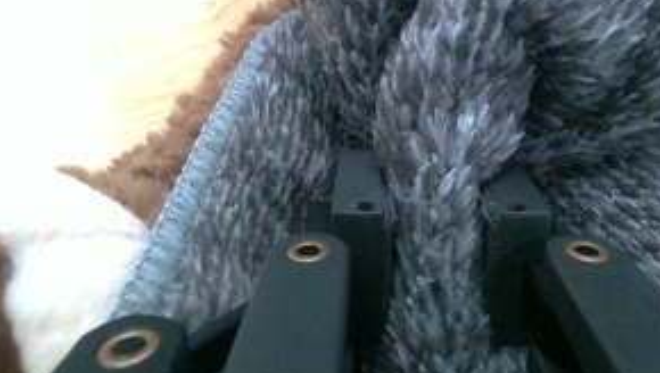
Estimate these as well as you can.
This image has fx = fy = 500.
Query: I'd like the distance from the camera to the spot at pixel (x=631, y=308).
Result: 5.9 centimeters
Query: From the camera's point of view, which is nearer: the spot at pixel (x=349, y=144) or the spot at pixel (x=367, y=237)?
Result: The spot at pixel (x=367, y=237)
Query: Please compute the straight-line distance between the spot at pixel (x=367, y=237) and the grey fuzzy cloth at pixel (x=454, y=199).
Result: 1.7 centimeters
Query: How far apart, point to point, are the spot at pixel (x=242, y=360) and the spot at pixel (x=488, y=355)?
Result: 4.4 centimeters
Query: How far is the spot at pixel (x=631, y=308) away from the spot at pixel (x=454, y=139)?
Result: 4.0 centimeters
Query: Of the spot at pixel (x=454, y=139) and the spot at pixel (x=119, y=365), which lies nearer to the camera?
Result: The spot at pixel (x=119, y=365)
Query: Estimate the distance between the camera and the grey fuzzy cloth at pixel (x=454, y=199).
Result: 8.5 centimeters
